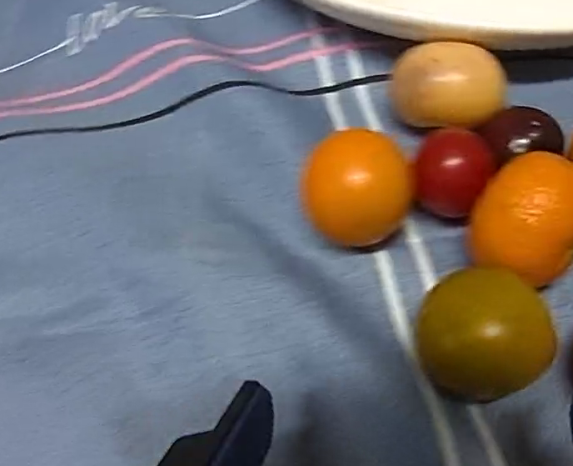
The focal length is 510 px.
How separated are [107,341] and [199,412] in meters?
0.044

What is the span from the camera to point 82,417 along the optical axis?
161mm

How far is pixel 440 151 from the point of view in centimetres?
16.1

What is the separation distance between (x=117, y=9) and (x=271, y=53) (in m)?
0.102

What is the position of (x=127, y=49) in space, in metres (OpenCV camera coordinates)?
(-0.085, -0.091, 0.241)

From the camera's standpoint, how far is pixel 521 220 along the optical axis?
0.135 metres

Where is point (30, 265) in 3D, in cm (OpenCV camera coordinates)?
(-10.8, 1.2, 19.3)

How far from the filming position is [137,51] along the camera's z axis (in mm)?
238

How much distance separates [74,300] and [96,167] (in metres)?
0.059

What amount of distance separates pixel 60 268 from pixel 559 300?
0.186 m

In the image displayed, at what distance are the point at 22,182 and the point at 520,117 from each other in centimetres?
21.3

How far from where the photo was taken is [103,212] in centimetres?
19.8

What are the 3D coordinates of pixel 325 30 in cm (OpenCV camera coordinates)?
(1.4, -9.4, 22.6)

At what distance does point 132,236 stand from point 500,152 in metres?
0.139

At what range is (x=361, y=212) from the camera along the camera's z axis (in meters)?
0.157

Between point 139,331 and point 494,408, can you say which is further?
point 139,331

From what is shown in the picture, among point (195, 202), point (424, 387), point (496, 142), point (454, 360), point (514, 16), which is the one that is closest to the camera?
point (454, 360)

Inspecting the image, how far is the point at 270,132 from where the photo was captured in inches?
8.00

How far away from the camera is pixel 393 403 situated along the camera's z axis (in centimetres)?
14.6

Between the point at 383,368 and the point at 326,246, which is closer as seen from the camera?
the point at 383,368

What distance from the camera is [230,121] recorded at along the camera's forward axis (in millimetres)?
209

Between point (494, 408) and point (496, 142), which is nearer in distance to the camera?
point (494, 408)

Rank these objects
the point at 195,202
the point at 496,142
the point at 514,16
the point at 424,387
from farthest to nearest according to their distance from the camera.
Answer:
the point at 514,16
the point at 195,202
the point at 496,142
the point at 424,387
